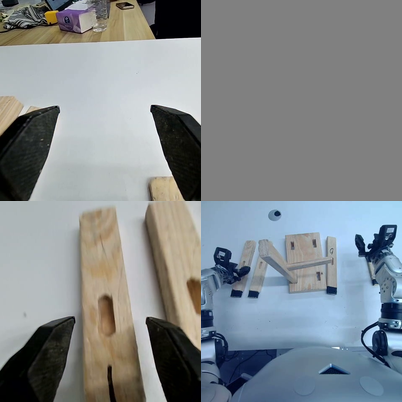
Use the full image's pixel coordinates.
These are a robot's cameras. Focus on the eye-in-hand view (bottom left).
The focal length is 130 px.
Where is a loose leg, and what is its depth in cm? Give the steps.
Pixel: (102, 277)
Edge pixels: (82, 311), (130, 304)
Size in the image = √((130 − 82)² + (311 − 304)²) = 49 px
Real size ≈ 3.6 cm
Distance = focal length × real size ÷ size in the image = 130 × 3.6 ÷ 49 = 9.6 cm
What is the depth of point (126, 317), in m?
0.094
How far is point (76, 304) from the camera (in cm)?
12.1
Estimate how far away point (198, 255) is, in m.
0.106
